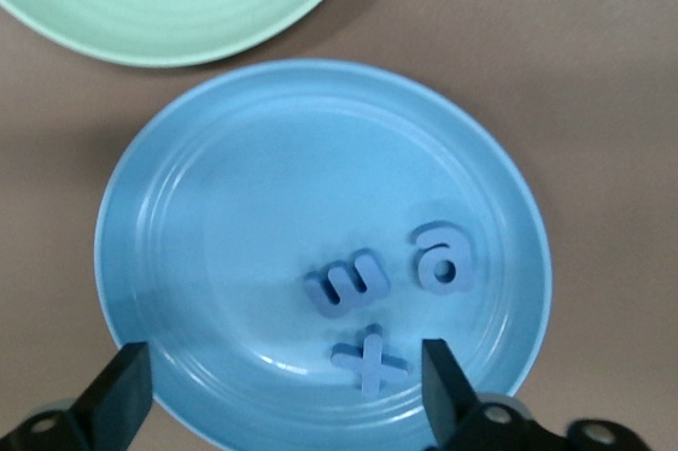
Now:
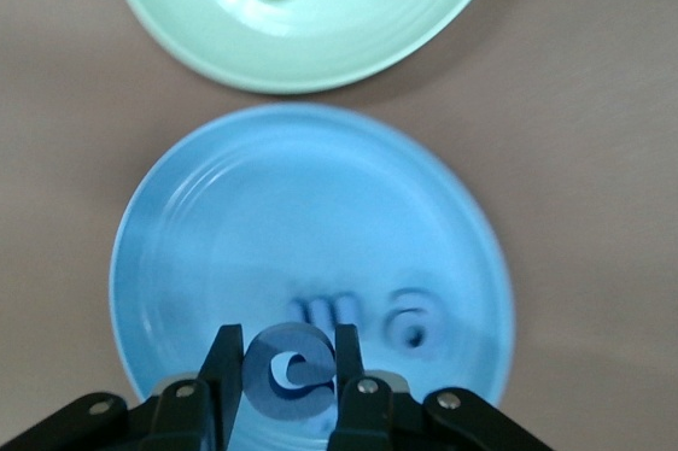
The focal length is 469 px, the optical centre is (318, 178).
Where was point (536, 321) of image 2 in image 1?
[562, 214]
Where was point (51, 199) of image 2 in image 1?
[8, 257]
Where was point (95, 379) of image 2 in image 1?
hidden
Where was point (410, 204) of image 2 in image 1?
[401, 137]
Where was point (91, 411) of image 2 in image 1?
on the gripper
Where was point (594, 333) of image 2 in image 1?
[623, 207]
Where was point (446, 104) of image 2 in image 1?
[406, 14]
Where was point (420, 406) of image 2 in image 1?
on the gripper
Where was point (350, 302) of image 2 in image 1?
[368, 259]
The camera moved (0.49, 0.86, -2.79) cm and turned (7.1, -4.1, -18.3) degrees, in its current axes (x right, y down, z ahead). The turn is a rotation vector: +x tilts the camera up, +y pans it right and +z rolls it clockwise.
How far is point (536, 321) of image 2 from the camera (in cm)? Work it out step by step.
In image 1: (562, 214)
Lens distortion: small
With the camera's turn undone = (562, 214) rotated by (-7.1, 4.1, 18.3) degrees = (578, 361)
Parallax in x = 578 - 536 = 42 px
Pixels from centre = 578 - 318 = 260 px
Depth = (focal length * move right - pixels from centre * move ahead) / parallax = (469 * 0.49 - 260 * (-2.79)) / 42 = (229.81 - (-725.4)) / 42 = 955.21 / 42 = 22.7 cm
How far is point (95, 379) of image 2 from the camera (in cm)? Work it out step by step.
In image 1: hidden, so can't triangulate
Estimated depth: about 28.9 cm
